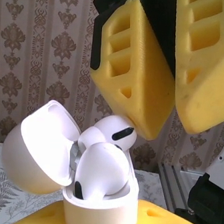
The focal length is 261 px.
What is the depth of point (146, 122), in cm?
9.7
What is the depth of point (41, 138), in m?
0.070
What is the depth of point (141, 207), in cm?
8.2
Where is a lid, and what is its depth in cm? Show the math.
Location: (36, 155)
Opposite edges: (22, 121), (65, 185)
Span in the image = √((65 − 22)² + (185 − 121)²) = 77 px
Real span ≈ 2.0 cm
Depth = focal length × real span / span in the image = 261 × 2.0 / 77 = 6.8 cm
